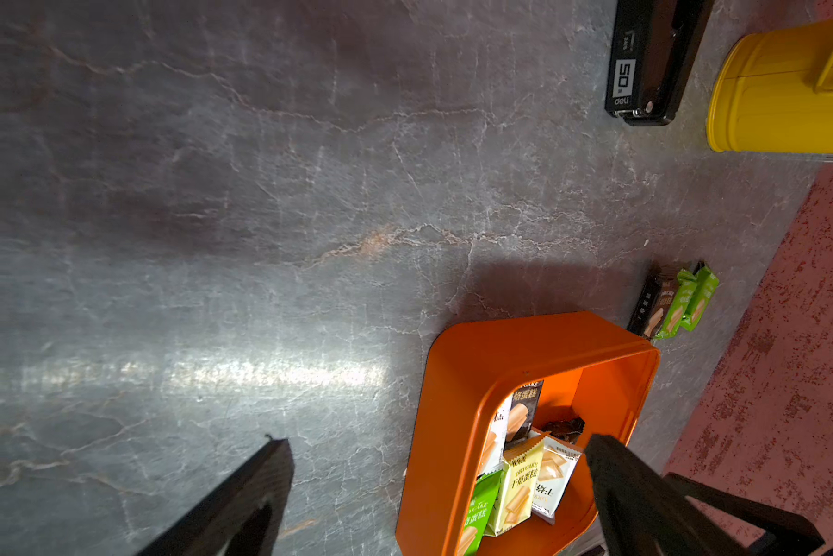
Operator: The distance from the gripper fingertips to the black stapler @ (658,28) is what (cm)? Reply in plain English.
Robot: Straight-line range from the fingertips to the black stapler @ (658,28): 24 cm.
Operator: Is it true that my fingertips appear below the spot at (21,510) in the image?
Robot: No.
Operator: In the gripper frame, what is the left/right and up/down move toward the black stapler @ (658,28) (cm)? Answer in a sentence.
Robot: It's 13 cm to the right and 13 cm up in the gripper's frame.
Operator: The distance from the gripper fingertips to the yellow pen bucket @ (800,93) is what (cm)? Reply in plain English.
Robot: Straight-line range from the fingertips to the yellow pen bucket @ (800,93): 35 cm.
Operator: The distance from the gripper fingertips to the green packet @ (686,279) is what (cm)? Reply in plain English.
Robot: Straight-line range from the fingertips to the green packet @ (686,279): 38 cm.
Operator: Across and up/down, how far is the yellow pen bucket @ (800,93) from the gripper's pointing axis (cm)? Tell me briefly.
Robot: It's 27 cm to the right and 10 cm up.
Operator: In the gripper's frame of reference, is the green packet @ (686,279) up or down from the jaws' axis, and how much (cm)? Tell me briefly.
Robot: It's 7 cm down in the gripper's frame.
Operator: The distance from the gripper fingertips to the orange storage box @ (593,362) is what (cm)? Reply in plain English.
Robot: Straight-line range from the fingertips to the orange storage box @ (593,362): 14 cm.
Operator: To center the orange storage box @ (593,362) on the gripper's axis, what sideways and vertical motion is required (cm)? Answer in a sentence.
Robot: It's 9 cm to the right and 4 cm down in the gripper's frame.
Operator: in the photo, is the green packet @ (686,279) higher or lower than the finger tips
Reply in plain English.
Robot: The green packet @ (686,279) is higher in the photo.
